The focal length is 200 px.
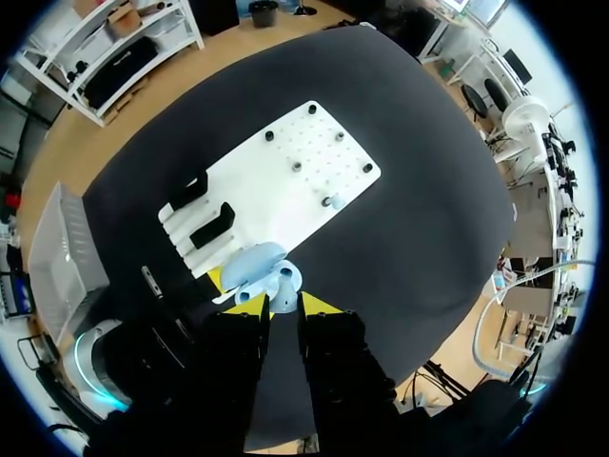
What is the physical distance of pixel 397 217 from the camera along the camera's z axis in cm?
26.7

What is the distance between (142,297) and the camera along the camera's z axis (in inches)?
9.37

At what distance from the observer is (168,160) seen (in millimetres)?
265

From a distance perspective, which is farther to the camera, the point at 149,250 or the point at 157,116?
the point at 157,116

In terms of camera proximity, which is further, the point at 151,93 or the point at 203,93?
the point at 151,93

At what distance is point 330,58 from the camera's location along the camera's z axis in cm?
29.9

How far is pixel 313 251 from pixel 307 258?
11 mm

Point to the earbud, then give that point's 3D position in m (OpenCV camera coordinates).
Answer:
(283, 279), at (-0.006, 0.039, 0.133)

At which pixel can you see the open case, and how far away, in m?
[255,269], 0.126 m

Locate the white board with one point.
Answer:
(285,171)

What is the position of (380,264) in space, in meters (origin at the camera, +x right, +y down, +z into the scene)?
(0.124, 0.059, 0.259)

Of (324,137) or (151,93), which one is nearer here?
(324,137)

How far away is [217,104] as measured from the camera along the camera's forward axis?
0.912 feet

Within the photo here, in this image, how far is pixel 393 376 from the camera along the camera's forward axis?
0.24 meters

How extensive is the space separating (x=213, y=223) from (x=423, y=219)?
30.4 cm

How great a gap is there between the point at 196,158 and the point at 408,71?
19.20 inches

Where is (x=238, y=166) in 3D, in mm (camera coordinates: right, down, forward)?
(-72, -77, 262)

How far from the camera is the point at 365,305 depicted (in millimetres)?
252

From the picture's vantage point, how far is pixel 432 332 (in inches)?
9.82

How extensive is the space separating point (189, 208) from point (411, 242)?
324 millimetres
